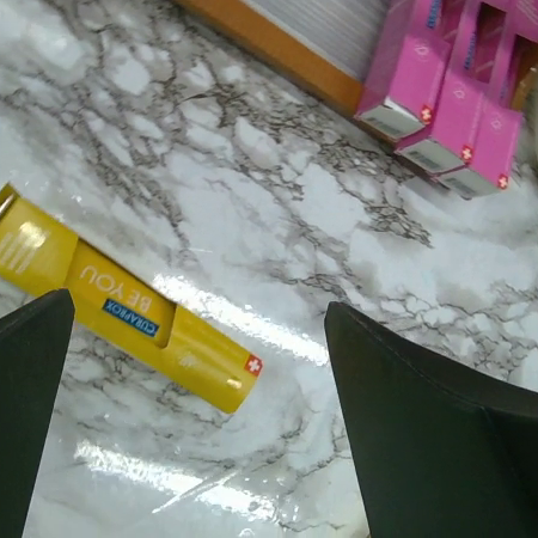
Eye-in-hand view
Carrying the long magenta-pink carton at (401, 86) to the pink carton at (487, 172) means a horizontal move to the right in the frame.
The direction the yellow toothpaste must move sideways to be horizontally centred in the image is right.
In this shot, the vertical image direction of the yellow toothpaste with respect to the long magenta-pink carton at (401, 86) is down.
